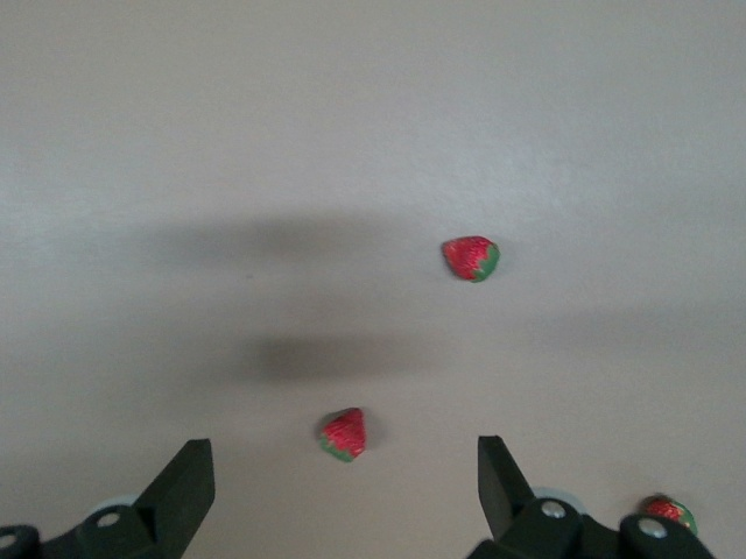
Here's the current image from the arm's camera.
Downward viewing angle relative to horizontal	82°
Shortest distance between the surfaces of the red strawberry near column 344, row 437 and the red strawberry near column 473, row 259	125 mm
